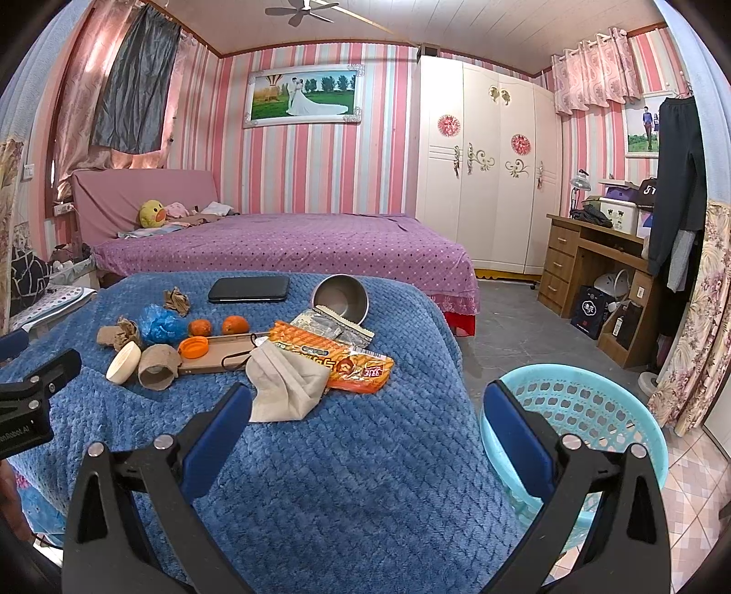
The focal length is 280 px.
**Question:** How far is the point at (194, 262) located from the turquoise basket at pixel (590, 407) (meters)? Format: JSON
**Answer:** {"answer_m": 1.40}

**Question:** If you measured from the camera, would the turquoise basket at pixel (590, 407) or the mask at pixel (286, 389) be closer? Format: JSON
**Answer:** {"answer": "mask"}

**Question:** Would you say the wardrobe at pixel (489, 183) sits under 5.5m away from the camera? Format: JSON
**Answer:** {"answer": true}

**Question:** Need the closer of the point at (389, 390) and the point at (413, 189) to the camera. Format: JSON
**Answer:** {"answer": "point at (389, 390)"}

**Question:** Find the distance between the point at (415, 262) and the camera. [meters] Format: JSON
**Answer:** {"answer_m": 1.11}

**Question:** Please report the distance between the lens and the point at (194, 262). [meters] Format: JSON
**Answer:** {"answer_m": 1.10}

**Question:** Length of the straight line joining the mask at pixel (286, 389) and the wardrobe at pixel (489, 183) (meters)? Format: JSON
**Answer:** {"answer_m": 2.65}

